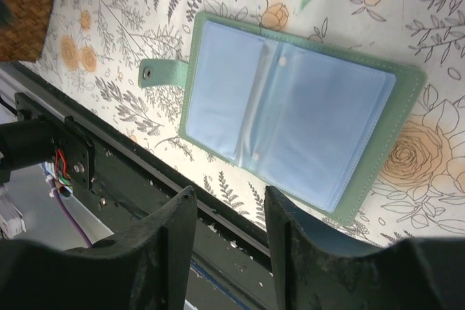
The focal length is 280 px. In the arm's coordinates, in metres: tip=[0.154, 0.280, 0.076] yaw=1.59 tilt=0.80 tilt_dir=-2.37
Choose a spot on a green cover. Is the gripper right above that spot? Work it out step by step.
Green cover: at (411, 75)
Going straight down, the gripper lands at: (281, 161)
Offset right in the picture ~ 0.069 m
Offset up in the picture ~ 0.059 m
Picture right, in the arm's axes = (cos(yaw), sin(yaw)) = (cos(1.59), sin(1.59)) = (-0.019, 1.000)
Picture up, in the arm's axes = (-sin(yaw), cos(yaw)) = (-1.000, -0.019)
Move = offset right * picture right + offset up * picture up = 0.069 * (-0.019, 1.000) + 0.059 * (-1.000, -0.019) = (-0.060, 0.068) m
New position = tip + move = (0.154, 0.280) + (-0.060, 0.068) = (0.094, 0.348) m
Distance to move = sqrt((-0.060)**2 + 0.068**2) = 0.091 m
Lined up (within 0.02 m)? 0.091 >= 0.02, so no
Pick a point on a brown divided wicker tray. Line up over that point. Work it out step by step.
Brown divided wicker tray: at (15, 44)
Going straight down, the gripper lands at: (281, 161)
Offset right in the picture ~ -0.329 m
Offset up in the picture ~ 0.090 m
Picture right, in the arm's axes = (cos(yaw), sin(yaw)) = (cos(1.59), sin(1.59)) = (-0.019, 1.000)
Picture up, in the arm's axes = (-sin(yaw), cos(yaw)) = (-1.000, -0.019)
Move = offset right * picture right + offset up * picture up = -0.329 * (-0.019, 1.000) + 0.090 * (-1.000, -0.019) = (-0.084, -0.331) m
New position = tip + move = (0.154, 0.280) + (-0.084, -0.331) = (0.070, -0.051) m
Distance to move = sqrt((-0.084)**2 + (-0.331)**2) = 0.341 m
Already lined up (within 0.02 m)? 0.341 >= 0.02, so no
